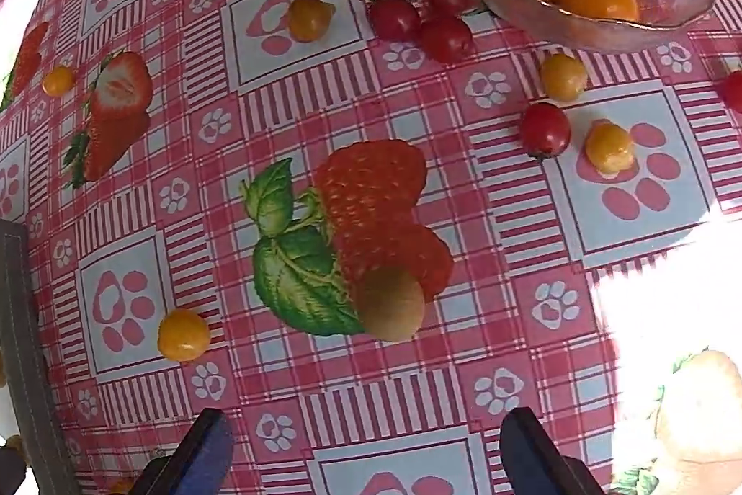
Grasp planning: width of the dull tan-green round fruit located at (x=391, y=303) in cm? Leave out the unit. 2.4
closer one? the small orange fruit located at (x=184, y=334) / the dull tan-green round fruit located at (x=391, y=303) dull tan-green round fruit
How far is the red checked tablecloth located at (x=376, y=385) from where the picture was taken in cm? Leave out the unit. 17.6
